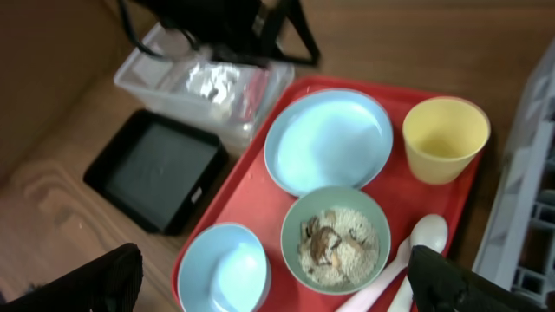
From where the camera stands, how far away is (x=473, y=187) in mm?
326

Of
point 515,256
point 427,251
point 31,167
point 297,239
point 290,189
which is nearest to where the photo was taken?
point 427,251

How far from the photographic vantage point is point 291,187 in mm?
404

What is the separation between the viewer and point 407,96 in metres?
0.41

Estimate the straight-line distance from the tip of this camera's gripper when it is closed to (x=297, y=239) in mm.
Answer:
267

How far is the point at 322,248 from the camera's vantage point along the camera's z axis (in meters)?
0.32

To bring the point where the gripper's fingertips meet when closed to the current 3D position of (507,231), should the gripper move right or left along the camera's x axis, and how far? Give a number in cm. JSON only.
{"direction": "right", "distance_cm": 17.9}

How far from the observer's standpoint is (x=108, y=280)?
76 mm

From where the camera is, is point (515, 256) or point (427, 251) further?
point (515, 256)

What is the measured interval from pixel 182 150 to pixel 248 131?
140mm

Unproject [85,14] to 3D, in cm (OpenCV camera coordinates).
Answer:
(-51.4, -38.4, 75.7)

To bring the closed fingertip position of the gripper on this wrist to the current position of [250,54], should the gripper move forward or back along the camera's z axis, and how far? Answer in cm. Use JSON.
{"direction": "forward", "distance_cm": 15.1}

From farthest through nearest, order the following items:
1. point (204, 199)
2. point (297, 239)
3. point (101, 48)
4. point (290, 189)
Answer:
point (101, 48) > point (204, 199) > point (290, 189) > point (297, 239)

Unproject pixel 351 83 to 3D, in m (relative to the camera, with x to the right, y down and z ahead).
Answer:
(0.124, -0.116, 0.453)

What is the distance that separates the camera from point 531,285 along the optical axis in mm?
262

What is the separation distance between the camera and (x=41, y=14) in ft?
2.25

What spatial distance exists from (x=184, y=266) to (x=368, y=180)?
0.26 meters

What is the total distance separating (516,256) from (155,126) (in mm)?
602

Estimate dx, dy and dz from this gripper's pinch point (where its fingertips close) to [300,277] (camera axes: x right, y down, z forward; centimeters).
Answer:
(2.8, 9.8, 20.9)

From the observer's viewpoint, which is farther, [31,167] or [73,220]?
[31,167]

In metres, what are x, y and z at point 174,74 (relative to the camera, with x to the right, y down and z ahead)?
(-0.236, -0.192, 0.663)

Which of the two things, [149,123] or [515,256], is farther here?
[149,123]

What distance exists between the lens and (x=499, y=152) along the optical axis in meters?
0.34

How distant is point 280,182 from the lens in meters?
0.41

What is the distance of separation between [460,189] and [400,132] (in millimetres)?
109

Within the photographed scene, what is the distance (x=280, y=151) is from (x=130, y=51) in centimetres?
66.5

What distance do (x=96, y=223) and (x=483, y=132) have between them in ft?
2.00
